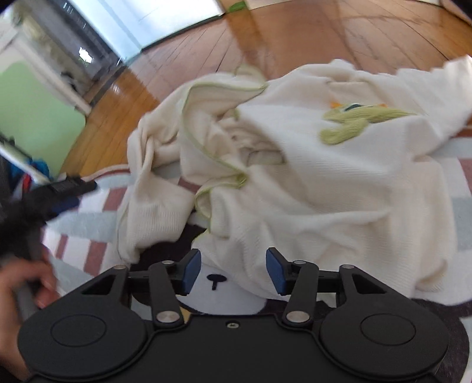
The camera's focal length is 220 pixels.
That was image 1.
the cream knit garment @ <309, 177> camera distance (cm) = 20.6
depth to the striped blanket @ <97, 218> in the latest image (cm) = 39.7
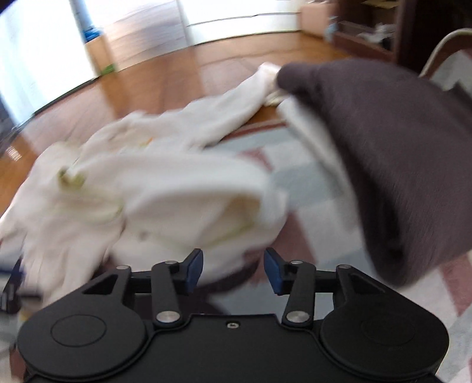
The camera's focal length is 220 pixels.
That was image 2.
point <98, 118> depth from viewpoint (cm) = 56.9
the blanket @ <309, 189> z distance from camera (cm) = 25.4
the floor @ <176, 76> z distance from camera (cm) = 65.3
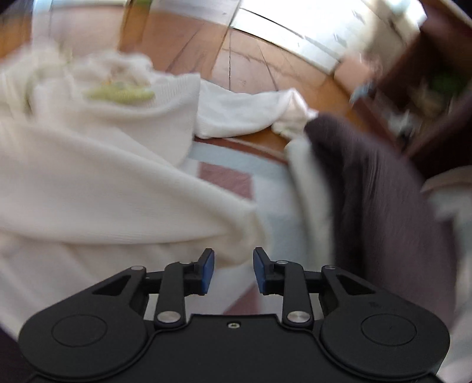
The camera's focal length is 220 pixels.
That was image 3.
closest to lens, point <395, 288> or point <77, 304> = point <77, 304>
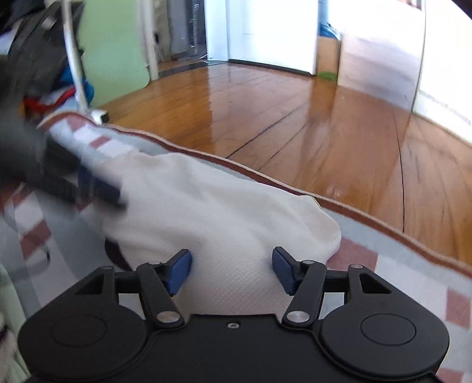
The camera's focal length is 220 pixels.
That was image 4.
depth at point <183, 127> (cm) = 49.8
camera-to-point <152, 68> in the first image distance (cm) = 83.1
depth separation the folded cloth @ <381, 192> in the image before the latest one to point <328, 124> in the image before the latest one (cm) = 4.7
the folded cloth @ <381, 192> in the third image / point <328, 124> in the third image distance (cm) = 9.3
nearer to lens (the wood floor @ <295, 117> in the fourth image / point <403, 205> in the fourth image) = point <403, 205> in the fourth image
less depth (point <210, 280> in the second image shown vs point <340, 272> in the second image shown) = point <340, 272> in the second image shown
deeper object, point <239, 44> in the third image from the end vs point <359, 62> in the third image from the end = point <239, 44> in the third image from the end
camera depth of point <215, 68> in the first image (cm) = 53.0
